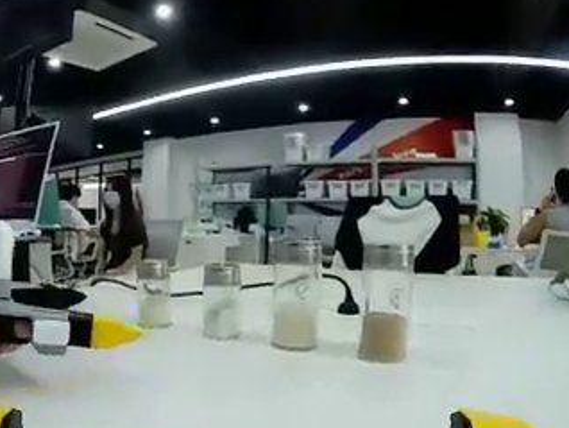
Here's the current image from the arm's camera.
- What's the depth to the laptop screen located at (11, 171), in metres? Roughly is fine. Just the number.
= 0.7
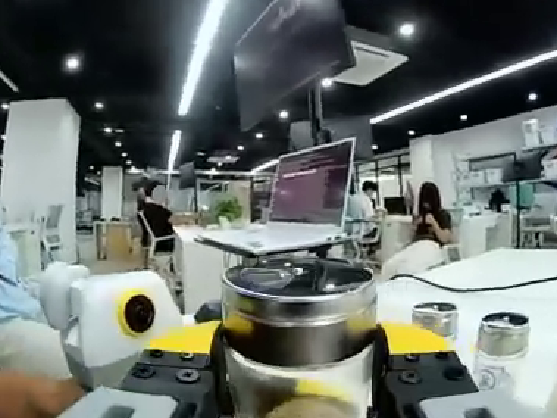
- What's the depth to pixel (112, 186), in metres? Roughly is fine. Just the number.
= 5.9
